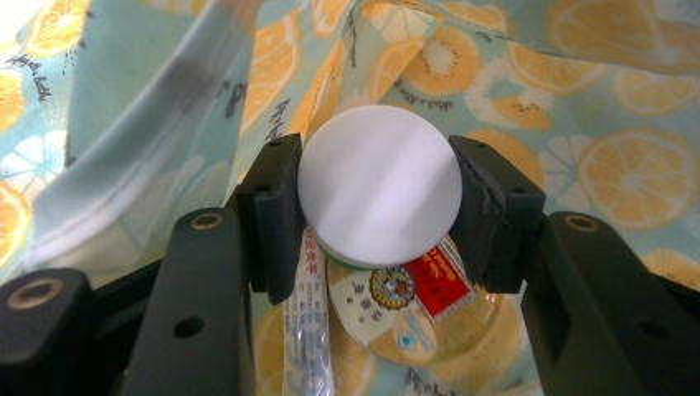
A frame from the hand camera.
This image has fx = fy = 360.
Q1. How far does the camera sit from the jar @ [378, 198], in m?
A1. Depth: 0.080 metres.

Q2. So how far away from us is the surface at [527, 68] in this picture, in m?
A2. The depth is 0.194 metres.

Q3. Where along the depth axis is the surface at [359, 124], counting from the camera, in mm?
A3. Looks like 86 millimetres.

